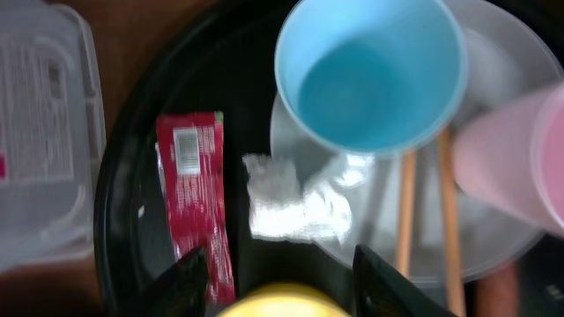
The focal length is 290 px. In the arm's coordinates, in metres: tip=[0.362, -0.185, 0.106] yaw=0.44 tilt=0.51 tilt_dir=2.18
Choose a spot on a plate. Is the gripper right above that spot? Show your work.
Plate: pixel (514, 64)
Where the gripper would land: (292, 221)
Error right in the picture: about 0.144 m
Error up in the picture: about 0.101 m
Picture right, in the arm's axes = (cos(yaw), sin(yaw)) = (cos(0.44), sin(0.44)) = (0.905, 0.426)
Picture up, in the arm's axes = (-sin(yaw), cos(yaw)) = (-0.426, 0.905)
Move = error right * picture right + error up * picture up = 0.144 * (0.905, 0.426) + 0.101 * (-0.426, 0.905) = (0.087, 0.153) m
Target = tip + move = (0.362, -0.185) + (0.087, 0.153) = (0.449, -0.032) m
Distance to move = sqrt(0.087^2 + 0.153^2) = 0.176 m
Lined up (within 0.02 m)? 0.176 >= 0.02, so no
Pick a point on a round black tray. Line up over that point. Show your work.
Round black tray: pixel (210, 75)
Where the gripper would land: (292, 221)
Error right in the picture: about -0.065 m
Error up in the picture: about 0.101 m
Picture right, in the arm's axes = (cos(yaw), sin(yaw)) = (cos(0.44), sin(0.44)) = (0.905, 0.426)
Picture up, in the arm's axes = (-sin(yaw), cos(yaw)) = (-0.426, 0.905)
Move = error right * picture right + error up * picture up = -0.065 * (0.905, 0.426) + 0.101 * (-0.426, 0.905) = (-0.102, 0.064) m
Target = tip + move = (0.362, -0.185) + (-0.102, 0.064) = (0.260, -0.121) m
Distance to move = sqrt((-0.102)^2 + 0.064^2) = 0.120 m
Lined up already (within 0.02 m)? 0.120 >= 0.02, so no
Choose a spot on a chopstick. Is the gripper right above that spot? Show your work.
Chopstick: pixel (455, 285)
Where the gripper would land: (292, 221)
Error right in the picture: about 0.101 m
Error up in the picture: about -0.041 m
Picture right, in the arm's axes = (cos(yaw), sin(yaw)) = (cos(0.44), sin(0.44)) = (0.905, 0.426)
Picture up, in the arm's axes = (-sin(yaw), cos(yaw)) = (-0.426, 0.905)
Move = error right * picture right + error up * picture up = 0.101 * (0.905, 0.426) + (-0.041) * (-0.426, 0.905) = (0.109, 0.006) m
Target = tip + move = (0.362, -0.185) + (0.109, 0.006) = (0.471, -0.179) m
Distance to move = sqrt(0.109^2 + 0.006^2) = 0.109 m
Lined up (within 0.02 m)? 0.109 >= 0.02, so no
